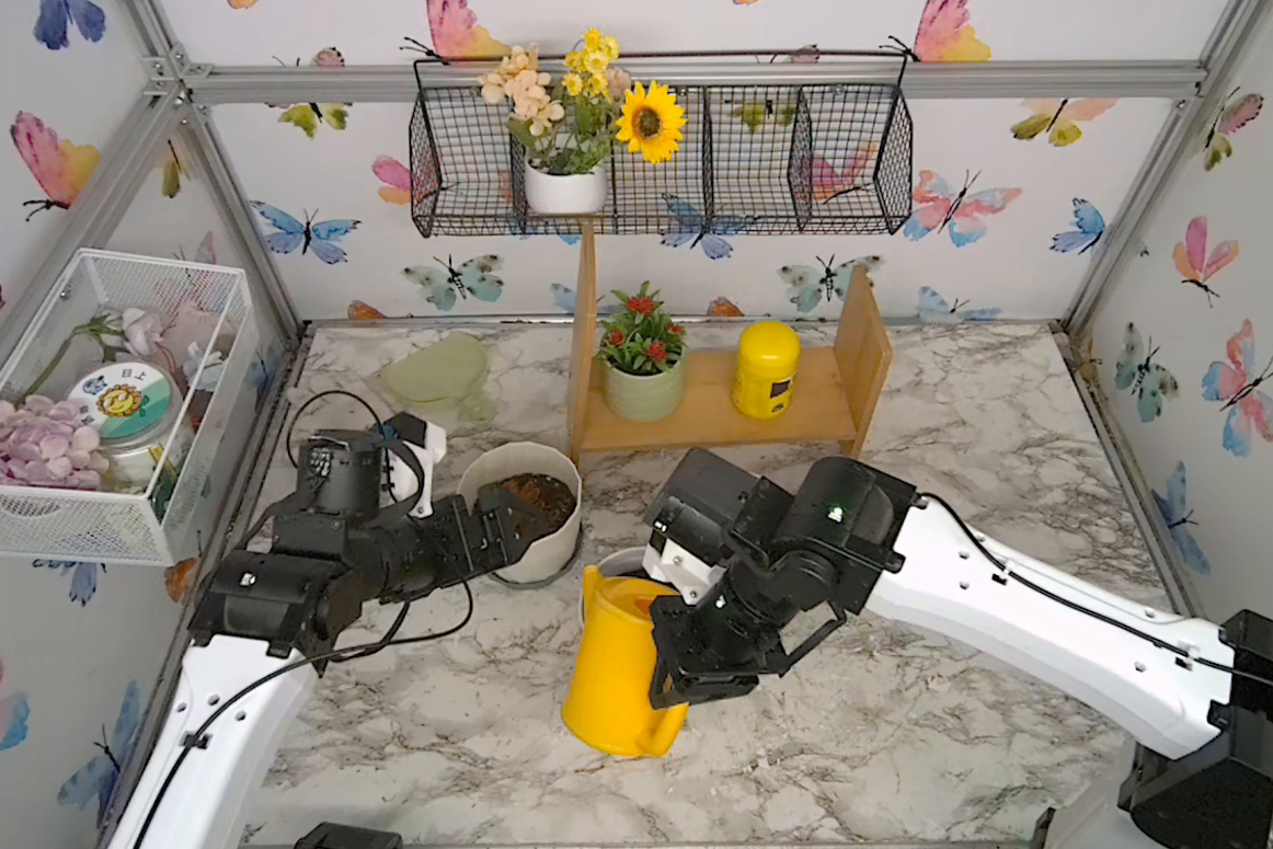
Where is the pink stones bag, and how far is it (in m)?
(35, 439), 0.606 m
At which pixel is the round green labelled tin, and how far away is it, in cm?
(124, 402), 66.7 cm
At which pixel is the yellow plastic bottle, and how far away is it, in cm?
(768, 352), 95.9 cm
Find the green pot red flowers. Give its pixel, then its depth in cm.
(642, 348), 93.8 cm
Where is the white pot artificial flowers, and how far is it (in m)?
(565, 132), 0.968 m
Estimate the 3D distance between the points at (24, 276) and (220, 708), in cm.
50.4
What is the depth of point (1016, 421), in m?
1.129
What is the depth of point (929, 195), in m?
1.108
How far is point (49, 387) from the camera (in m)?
0.704
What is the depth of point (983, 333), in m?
1.236
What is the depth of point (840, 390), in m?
1.048
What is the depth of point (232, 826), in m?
0.440
